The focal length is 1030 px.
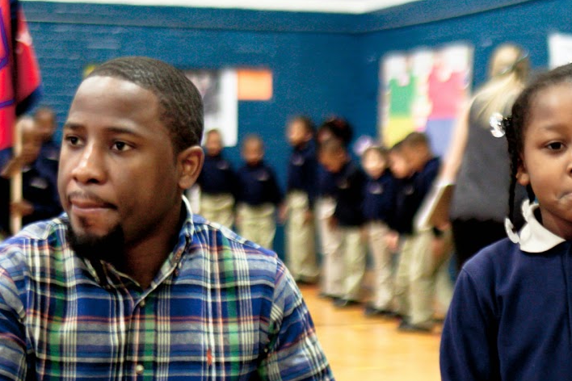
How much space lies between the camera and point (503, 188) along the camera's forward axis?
14.7ft

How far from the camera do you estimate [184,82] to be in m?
1.77

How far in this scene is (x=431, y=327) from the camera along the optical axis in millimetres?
7703

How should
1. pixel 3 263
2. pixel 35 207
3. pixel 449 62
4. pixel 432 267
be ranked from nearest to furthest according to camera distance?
pixel 3 263
pixel 35 207
pixel 432 267
pixel 449 62

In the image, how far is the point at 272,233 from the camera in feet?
34.3

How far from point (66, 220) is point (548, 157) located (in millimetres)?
834

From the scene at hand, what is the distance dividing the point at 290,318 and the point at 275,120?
9.90 meters

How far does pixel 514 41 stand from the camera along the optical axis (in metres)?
8.69

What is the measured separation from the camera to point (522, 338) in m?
1.76

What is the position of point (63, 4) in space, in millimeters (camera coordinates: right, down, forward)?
(-2325, -1940, 10876)

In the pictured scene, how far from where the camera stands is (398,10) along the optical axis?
35.5 ft

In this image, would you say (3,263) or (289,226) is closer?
(3,263)

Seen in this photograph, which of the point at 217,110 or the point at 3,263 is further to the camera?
the point at 217,110

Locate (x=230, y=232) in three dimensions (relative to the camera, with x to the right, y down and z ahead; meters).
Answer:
(-0.10, 0.08, 1.84)

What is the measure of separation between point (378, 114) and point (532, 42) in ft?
9.84

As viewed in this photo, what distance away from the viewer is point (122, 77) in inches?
65.1

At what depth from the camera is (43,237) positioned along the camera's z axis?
1.64 m

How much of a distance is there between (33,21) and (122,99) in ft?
31.5

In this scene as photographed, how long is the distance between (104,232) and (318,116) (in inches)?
401

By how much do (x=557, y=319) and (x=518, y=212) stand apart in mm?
1923

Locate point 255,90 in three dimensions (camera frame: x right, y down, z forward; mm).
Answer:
(-335, -1105, 11483)

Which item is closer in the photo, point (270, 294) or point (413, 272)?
point (270, 294)

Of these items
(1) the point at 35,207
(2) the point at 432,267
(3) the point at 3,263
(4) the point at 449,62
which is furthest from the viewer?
(4) the point at 449,62
